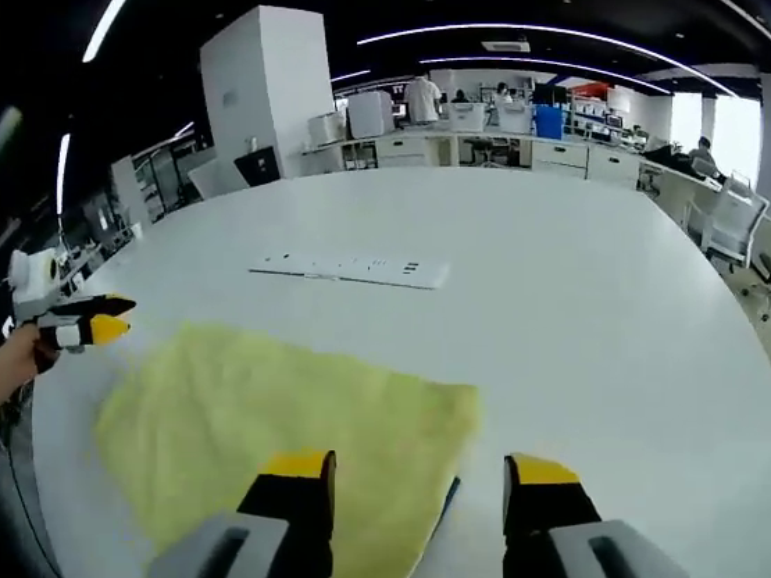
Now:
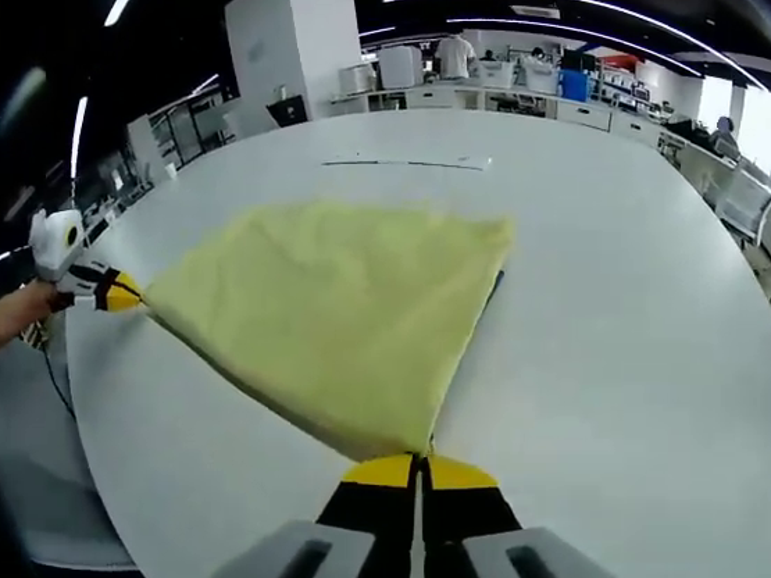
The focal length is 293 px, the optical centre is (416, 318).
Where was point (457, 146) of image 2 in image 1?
[409, 238]
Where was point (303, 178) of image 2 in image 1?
[225, 296]
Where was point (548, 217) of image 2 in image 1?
[520, 401]
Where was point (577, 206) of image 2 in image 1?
[566, 358]
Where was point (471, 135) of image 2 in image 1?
[430, 214]
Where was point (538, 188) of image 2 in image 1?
[511, 325]
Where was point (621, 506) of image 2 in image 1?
out of view
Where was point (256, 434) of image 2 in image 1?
out of view
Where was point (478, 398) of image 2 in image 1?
out of view
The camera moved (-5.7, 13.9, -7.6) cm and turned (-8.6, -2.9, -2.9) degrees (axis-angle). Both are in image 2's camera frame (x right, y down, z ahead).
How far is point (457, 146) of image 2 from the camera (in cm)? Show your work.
Match in image 1: (409, 238)
Lens distortion: too large to triangulate
Estimated depth ≈ 45.9 cm
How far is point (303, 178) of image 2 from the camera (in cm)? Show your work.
Match in image 1: (225, 296)
Lens distortion: too large to triangulate
Estimated depth ≈ 42.6 cm
